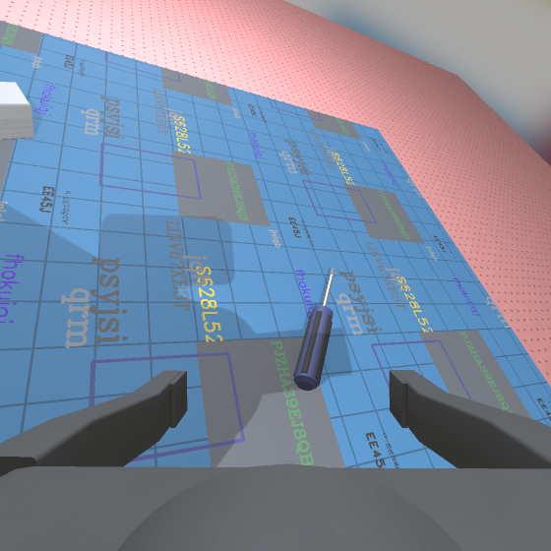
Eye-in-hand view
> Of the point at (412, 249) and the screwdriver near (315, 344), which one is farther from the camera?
the point at (412, 249)
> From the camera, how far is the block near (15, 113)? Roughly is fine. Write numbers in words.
twenty-eight centimetres
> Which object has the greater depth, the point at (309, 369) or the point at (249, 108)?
the point at (249, 108)
